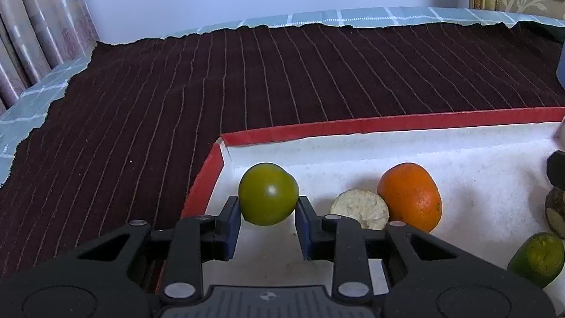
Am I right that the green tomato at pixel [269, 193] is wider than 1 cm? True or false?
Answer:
True
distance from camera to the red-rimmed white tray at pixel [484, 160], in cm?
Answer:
18.2
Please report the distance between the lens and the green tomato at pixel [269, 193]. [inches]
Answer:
5.4
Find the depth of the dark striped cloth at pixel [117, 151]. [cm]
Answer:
28.0
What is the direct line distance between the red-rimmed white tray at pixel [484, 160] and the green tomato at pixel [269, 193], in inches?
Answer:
6.8
